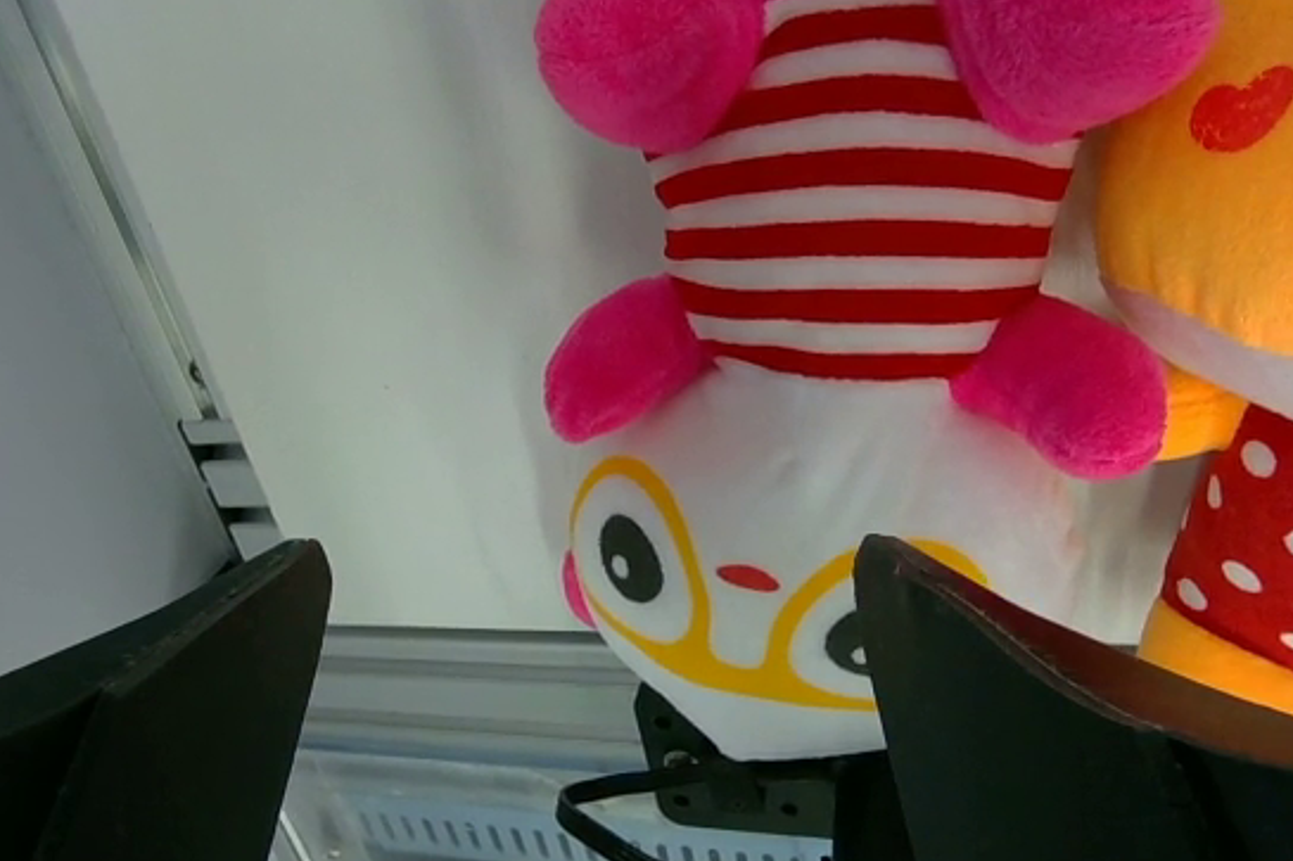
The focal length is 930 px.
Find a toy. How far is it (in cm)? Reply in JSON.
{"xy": [845, 364], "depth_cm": 18.0}
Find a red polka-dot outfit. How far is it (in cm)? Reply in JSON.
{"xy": [1246, 572], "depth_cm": 20.3}
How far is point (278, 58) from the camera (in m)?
0.252
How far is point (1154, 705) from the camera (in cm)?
7.9
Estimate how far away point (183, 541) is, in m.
0.404
